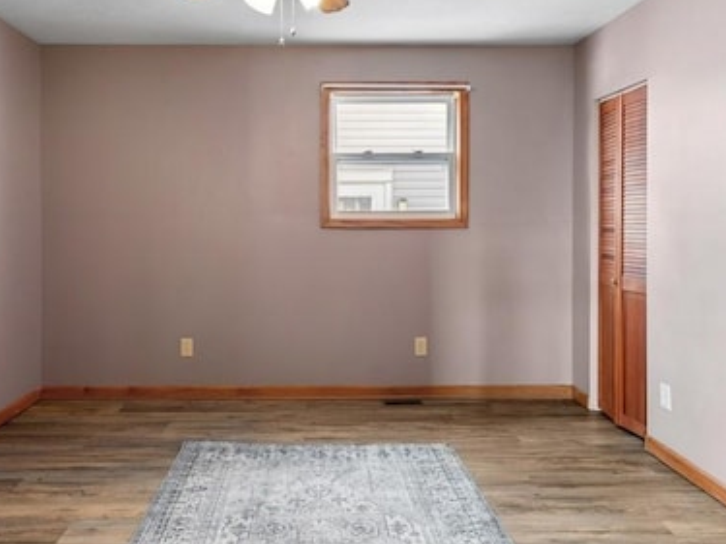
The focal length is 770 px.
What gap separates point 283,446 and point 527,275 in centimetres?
212

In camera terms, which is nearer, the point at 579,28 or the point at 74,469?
the point at 74,469

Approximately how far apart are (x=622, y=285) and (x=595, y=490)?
1.42 m

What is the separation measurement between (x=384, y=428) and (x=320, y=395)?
0.82 meters

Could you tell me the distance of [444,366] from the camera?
5.28m

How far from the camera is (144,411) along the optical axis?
4794 millimetres

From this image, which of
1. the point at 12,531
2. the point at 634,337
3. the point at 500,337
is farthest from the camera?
the point at 500,337

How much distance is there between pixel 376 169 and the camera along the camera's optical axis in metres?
5.27

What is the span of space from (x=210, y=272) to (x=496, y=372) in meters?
2.05

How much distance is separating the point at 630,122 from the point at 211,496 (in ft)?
9.89

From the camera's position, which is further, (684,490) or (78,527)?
(684,490)

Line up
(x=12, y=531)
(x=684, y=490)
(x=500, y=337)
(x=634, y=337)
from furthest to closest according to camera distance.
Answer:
(x=500, y=337) > (x=634, y=337) > (x=684, y=490) > (x=12, y=531)

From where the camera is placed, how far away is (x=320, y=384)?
17.1 feet

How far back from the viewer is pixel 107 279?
5.11 metres

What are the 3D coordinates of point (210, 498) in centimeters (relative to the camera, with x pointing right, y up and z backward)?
(-66, -97, -335)

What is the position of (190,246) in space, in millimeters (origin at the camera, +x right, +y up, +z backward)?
(-1169, 172, -5125)

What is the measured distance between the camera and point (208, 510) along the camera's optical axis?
3.22m

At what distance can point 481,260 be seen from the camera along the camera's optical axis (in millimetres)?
5263

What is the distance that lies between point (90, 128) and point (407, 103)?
217 centimetres

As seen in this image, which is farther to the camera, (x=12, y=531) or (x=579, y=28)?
(x=579, y=28)

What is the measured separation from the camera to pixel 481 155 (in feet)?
17.1

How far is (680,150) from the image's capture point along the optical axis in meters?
3.77

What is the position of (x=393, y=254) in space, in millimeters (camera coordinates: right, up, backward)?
(204, 123, -5223)
